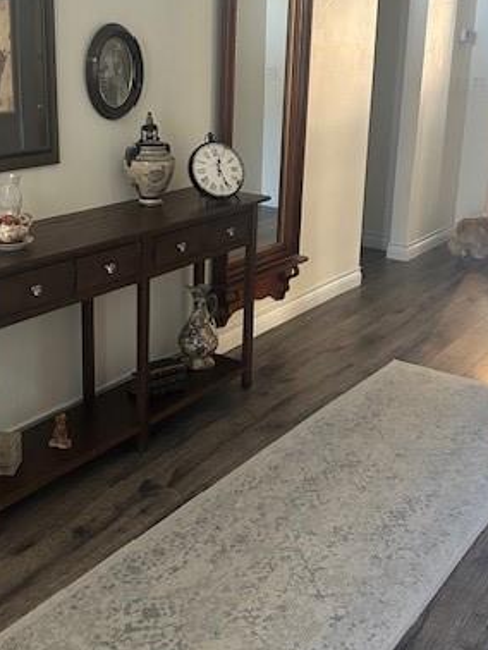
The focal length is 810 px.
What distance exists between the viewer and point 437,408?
3.38 m

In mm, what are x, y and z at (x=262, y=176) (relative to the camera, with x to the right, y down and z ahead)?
(83, -688, 3722)

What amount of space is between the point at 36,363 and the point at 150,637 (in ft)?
3.73

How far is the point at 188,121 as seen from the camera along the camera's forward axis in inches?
128

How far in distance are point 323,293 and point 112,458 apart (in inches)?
79.4

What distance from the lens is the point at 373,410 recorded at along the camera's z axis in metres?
3.34

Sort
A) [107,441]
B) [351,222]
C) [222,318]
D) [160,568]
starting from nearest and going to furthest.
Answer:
[160,568]
[107,441]
[222,318]
[351,222]

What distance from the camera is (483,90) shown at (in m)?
5.79

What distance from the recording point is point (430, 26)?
5.02 meters

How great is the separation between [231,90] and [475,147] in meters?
3.14

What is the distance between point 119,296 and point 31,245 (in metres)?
0.80

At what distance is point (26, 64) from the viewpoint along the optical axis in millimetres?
2506

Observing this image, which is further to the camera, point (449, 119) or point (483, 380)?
point (449, 119)

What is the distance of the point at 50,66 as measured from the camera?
2576mm

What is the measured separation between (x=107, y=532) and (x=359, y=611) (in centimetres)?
77

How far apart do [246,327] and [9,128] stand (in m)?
1.33

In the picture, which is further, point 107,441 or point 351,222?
point 351,222

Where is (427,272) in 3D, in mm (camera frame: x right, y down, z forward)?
(1160, -338, 5220)

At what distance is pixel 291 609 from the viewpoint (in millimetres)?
2207

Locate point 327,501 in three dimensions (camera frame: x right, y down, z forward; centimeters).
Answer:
(27, 57, 271)

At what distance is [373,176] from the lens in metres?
5.57

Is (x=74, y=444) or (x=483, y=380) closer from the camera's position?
(x=74, y=444)

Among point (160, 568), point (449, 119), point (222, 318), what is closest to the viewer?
point (160, 568)
